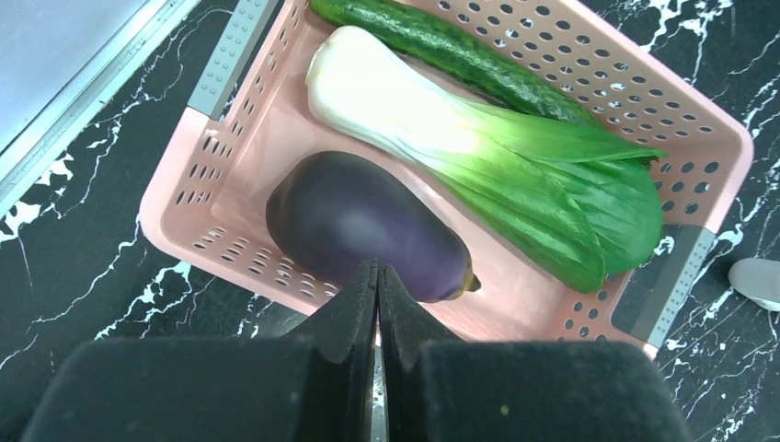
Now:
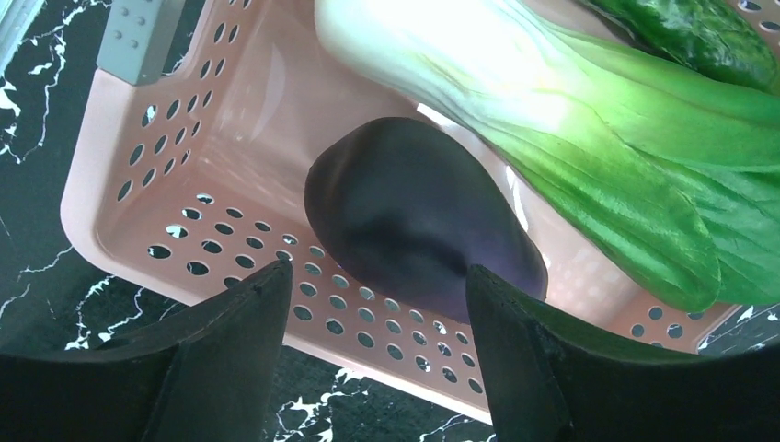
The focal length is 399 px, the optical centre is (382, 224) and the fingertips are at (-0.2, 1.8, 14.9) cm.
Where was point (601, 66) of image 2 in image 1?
[489, 114]
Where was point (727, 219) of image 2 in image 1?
[588, 199]
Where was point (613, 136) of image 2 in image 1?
[504, 149]
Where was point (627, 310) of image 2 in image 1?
[559, 311]
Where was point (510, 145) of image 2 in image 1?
[443, 168]
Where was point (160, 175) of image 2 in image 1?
[196, 200]
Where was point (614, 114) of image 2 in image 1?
[502, 138]
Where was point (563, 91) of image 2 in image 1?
[469, 127]
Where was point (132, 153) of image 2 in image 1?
[193, 167]
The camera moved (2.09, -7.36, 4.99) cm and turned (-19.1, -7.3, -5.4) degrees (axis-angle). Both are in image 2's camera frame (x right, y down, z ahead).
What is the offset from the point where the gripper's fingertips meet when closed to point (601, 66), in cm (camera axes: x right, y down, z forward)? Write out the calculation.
Same point in image 1: (489, 114)
Lens distortion: small
Without the rotation = (489, 114) rotated by (19.1, 7.3, 5.4) degrees = (589, -44)
Shift in y = -44 - 66 = -110 px
Pixels from centre = -44 - 224 = -268 px
Depth = (focal length * move down - pixels from centre * move ahead) / shift = (399 * (-7.36) - (-268) * 4.99) / (-110) = (-2936.64 - (-1337.32)) / (-110) = -1599.32 / (-110) = 14.5 cm
Right of the camera = (x - centre x) * depth / focal length = (601 - 382) * 14.5 / 399 = 8.0 cm
Down from the camera = (y - centre y) * depth / focal length = (66 - 224) * 14.5 / 399 = -5.7 cm
Offset = (right, down, depth) - fingertips = (8.0, -5.7, 14.5) - (-0.2, 1.8, 14.9) = (8.2, -7.5, -0.4) cm
Between the fingers? no
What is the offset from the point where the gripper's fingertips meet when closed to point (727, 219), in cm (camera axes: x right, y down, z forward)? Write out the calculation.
Same point in image 1: (588, 199)
Lens distortion: small
Without the rotation = (588, 199) rotated by (19.1, 7.3, 5.4) degrees = (686, 75)
Shift in y = 75 - 219 = -144 px
Pixels from centre = 75 - 224 = -149 px
Depth = (focal length * move down - pixels from centre * move ahead) / shift = (399 * (-7.36) - (-149) * 4.99) / (-144) = (-2936.64 - (-743.51)) / (-144) = -2193.13 / (-144) = 15.2 cm
Right of the camera ~ 13.3 cm
Down from the camera ~ -0.2 cm
Offset = (right, down, depth) - fingertips = (13.3, -0.2, 15.2) - (-0.2, 1.8, 14.9) = (13.5, -2.0, 0.3) cm
Between the fingers? no
